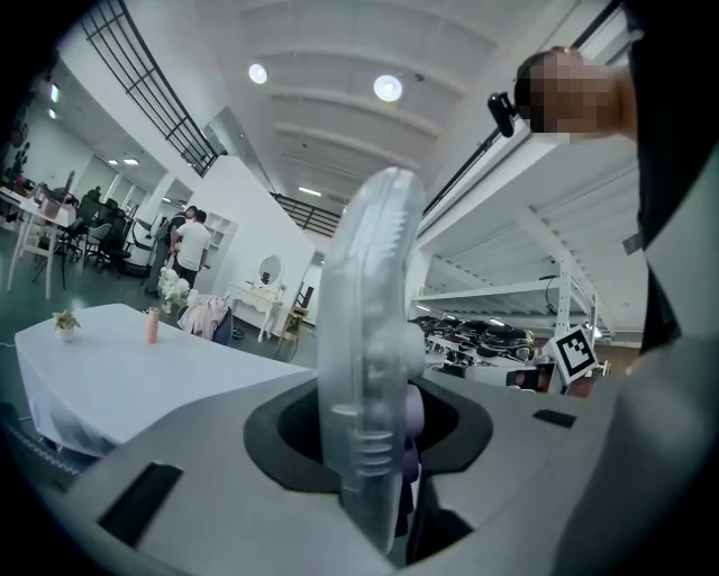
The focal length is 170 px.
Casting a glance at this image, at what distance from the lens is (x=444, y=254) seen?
2.848m

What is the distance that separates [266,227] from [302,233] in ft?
2.632

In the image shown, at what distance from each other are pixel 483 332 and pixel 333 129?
22.601 ft

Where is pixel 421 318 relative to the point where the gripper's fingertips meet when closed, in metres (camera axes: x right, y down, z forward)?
(0.818, 0.400, 2.124)

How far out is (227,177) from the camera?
3.114 m

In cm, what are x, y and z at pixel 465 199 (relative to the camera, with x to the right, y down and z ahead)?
(108.2, -89.9, 149.4)

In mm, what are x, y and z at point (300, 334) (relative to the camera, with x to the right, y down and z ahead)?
(-1581, 1261, 4155)

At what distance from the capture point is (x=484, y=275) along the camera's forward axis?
2.950 metres

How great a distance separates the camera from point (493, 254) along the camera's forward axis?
7.141ft

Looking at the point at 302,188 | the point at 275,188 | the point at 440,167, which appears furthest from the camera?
the point at 302,188

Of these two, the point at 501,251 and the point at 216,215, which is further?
the point at 216,215

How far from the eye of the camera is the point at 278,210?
3.273m

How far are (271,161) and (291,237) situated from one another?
4.974 meters

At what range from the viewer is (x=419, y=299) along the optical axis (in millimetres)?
2161

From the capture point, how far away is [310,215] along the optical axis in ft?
16.434

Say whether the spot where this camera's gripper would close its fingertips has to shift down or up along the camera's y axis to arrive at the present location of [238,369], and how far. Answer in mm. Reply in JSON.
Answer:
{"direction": "down", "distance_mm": 309}

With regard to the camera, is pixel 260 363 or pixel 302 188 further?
pixel 302 188

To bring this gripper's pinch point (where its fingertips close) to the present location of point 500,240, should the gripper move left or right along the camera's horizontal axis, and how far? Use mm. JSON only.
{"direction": "right", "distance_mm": 1793}

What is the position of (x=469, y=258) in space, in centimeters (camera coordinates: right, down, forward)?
(184.9, -47.9, 262.3)

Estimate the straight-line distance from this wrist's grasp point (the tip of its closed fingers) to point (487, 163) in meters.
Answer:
1.800

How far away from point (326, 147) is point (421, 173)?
142.60 inches

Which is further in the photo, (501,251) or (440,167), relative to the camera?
(440,167)

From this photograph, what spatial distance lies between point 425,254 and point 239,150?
732.0 cm

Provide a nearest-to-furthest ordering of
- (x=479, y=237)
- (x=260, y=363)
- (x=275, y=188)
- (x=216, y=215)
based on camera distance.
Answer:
(x=260, y=363)
(x=479, y=237)
(x=216, y=215)
(x=275, y=188)

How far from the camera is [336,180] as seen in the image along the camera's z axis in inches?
266.39

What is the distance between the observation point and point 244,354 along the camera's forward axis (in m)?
0.735

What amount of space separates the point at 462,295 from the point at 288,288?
115.90 inches
